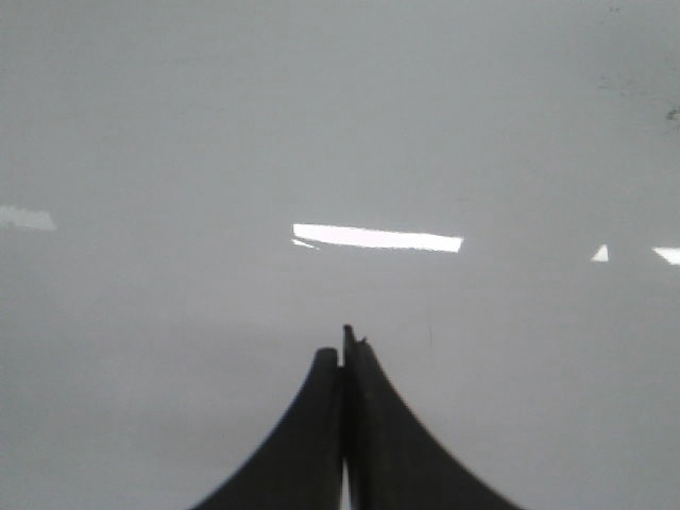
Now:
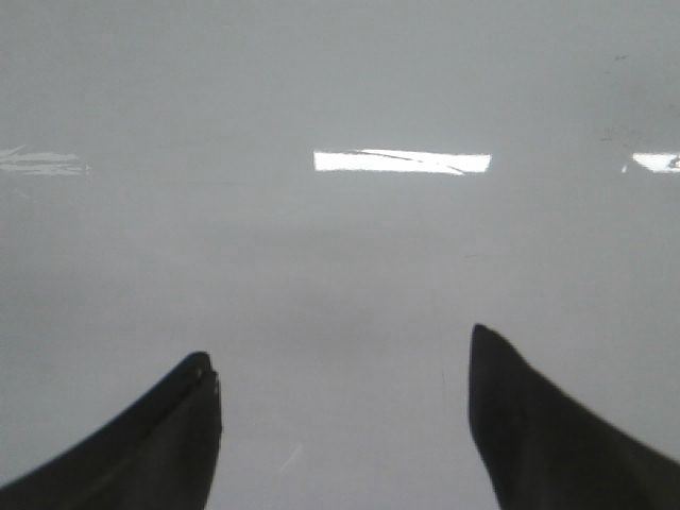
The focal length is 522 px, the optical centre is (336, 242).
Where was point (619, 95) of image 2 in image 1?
[610, 43]
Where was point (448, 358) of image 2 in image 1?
[434, 310]
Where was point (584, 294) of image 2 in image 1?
[580, 245]
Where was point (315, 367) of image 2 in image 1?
[284, 314]
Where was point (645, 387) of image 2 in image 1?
[648, 351]
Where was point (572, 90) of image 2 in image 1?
[563, 36]
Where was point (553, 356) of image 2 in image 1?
[547, 312]
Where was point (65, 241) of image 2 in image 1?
[15, 160]
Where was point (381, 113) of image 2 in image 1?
[370, 46]
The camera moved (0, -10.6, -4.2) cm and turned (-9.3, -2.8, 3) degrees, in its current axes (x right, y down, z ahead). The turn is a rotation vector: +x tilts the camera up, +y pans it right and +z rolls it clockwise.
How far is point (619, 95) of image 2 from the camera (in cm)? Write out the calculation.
Same point in image 1: (610, 43)
Lens distortion: small
Corrected for the turn = (610, 43) rotated by (9.3, 2.8, -3) degrees = (654, -86)
Parallax in y = -86 - 95 = -181 px
Pixels from centre = -86 - 242 = -328 px
Depth = (focal length × move down - pixels from centre × move ahead) / parallax = (522 × (-10.6) - (-328) × (-4.2)) / (-181) = (-5533.2 - 1377.6) / (-181) = -6910.8 / (-181) = 38.2 cm
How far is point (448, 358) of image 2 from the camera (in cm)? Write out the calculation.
Same point in image 1: (434, 310)
Lens distortion: small
Corrected for the turn = (434, 310) rotated by (9.3, 2.8, -3) degrees = (461, 219)
Parallax in y = 219 - 358 = -139 px
Pixels from centre = 219 - 242 = -23 px
Depth = (focal length × move down - pixels from centre × move ahead) / parallax = (522 × (-10.6) - (-23) × (-4.2)) / (-139) = (-5533.2 - 96.6) / (-139) = -5629.8 / (-139) = 40.5 cm
